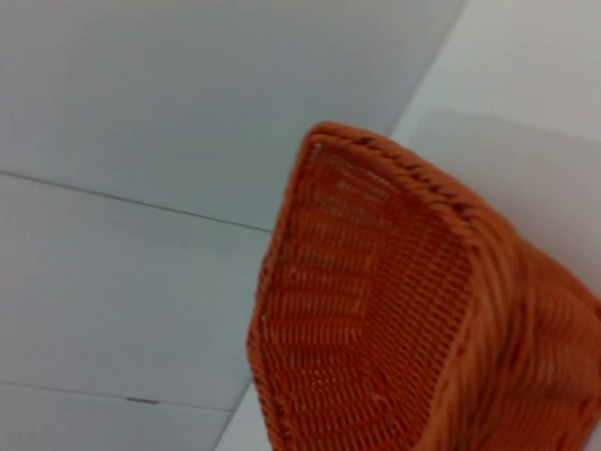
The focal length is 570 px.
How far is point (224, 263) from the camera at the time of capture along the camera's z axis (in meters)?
0.671

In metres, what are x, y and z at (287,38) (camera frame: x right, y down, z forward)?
(-0.016, -0.157, 0.475)

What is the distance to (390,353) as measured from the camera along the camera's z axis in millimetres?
473

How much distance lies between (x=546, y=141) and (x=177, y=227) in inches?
15.24

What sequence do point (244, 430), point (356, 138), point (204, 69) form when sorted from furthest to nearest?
point (244, 430) → point (204, 69) → point (356, 138)

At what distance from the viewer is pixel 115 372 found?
789 mm

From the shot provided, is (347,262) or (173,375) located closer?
(347,262)

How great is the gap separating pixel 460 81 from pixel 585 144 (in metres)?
0.151

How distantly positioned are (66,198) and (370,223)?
0.308m

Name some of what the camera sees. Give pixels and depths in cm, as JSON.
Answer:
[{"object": "grey wall", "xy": [189, 114], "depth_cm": 51.8}, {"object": "orange basket", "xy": [377, 309], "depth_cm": 49.5}]

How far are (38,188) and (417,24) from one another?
38.6cm

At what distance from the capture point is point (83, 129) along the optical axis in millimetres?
513

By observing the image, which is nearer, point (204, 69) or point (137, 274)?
point (204, 69)

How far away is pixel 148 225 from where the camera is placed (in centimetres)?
61.2

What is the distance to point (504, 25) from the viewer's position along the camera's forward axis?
0.438 metres

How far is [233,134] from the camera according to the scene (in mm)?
542

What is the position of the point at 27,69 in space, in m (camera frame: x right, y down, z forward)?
(-0.227, -0.128, 0.466)

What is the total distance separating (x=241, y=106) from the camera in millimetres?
521
